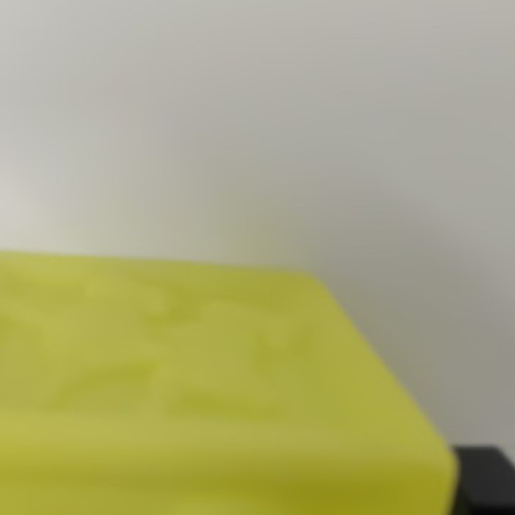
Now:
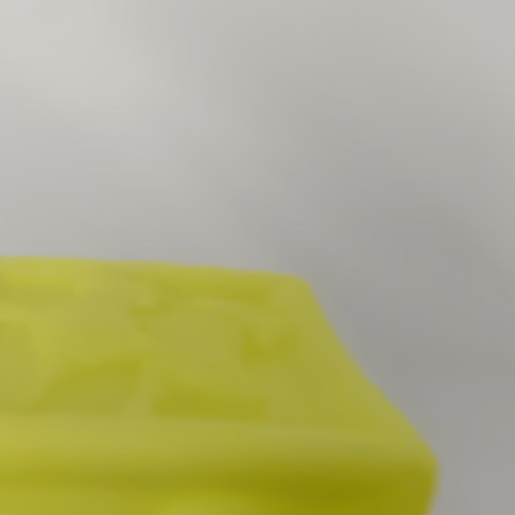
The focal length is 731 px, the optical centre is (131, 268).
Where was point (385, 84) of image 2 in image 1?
out of view
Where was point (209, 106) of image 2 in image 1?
[400, 203]
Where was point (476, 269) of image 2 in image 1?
out of view
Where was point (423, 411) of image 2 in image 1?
out of view
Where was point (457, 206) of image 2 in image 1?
out of view
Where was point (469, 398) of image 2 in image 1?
out of view
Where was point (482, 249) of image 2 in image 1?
out of view
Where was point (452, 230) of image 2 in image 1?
out of view
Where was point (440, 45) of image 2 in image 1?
out of view
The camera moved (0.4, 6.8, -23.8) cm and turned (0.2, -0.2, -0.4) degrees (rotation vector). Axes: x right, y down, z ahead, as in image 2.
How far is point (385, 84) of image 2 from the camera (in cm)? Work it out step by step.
Same point in image 1: out of view, so can't triangulate
Depth by eye ≈ 34.7 cm
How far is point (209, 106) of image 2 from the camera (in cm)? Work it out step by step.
Same point in image 1: (400, 203)
Lens distortion: small
With the camera's turn undone = (400, 203) rotated by (-0.2, 0.2, 0.4) degrees = (403, 207)
Disparity in x = 403 − 209 = 194 px
Pixels from centre = 403 − 131 = 272 px
Depth = (focal length × move right − pixels from centre × move ahead) / disparity = (731 × 0.4 − 272 × (-23.8)) / 194 = (292.4 − (-6473.6)) / 194 = 6766 / 194 = 34.9 cm
